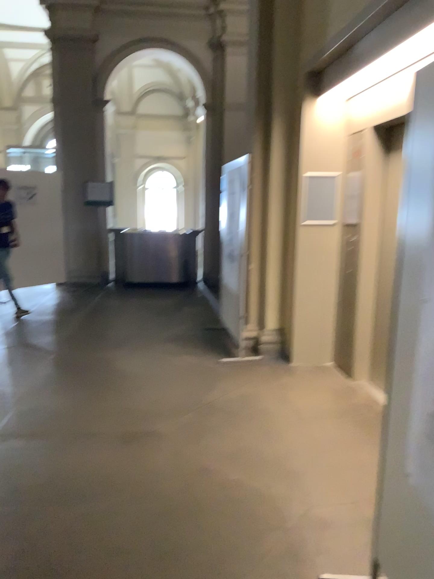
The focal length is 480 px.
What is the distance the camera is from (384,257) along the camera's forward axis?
12.6 ft

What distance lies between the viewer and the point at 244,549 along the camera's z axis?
2104mm

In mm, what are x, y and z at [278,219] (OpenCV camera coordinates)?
(606, -689, 4855)

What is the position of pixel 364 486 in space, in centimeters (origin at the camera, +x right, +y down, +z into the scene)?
(78, 106, 257)

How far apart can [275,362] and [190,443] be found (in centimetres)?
182

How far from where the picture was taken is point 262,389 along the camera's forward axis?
155 inches

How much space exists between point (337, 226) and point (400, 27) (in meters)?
1.92

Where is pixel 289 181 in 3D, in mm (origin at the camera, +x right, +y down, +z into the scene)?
(692, -1034, 4664)

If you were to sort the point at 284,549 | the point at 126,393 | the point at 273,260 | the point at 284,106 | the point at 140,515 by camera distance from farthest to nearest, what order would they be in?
the point at 273,260 → the point at 284,106 → the point at 126,393 → the point at 140,515 → the point at 284,549

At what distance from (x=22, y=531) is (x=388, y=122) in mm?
3473

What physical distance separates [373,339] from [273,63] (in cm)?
276

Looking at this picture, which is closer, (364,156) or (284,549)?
(284,549)

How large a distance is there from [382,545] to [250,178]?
3.68m

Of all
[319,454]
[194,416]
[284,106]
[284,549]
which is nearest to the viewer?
[284,549]

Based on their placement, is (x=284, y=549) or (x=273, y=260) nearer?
(x=284, y=549)

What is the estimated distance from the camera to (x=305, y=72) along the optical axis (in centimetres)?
425

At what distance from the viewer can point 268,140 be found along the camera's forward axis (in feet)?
15.4

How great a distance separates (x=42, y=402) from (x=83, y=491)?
1.25 meters

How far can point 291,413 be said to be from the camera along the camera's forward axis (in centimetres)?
346

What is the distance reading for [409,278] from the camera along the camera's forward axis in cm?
160

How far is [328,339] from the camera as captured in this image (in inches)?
181

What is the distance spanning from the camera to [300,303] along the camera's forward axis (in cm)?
450

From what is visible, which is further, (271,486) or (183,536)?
(271,486)
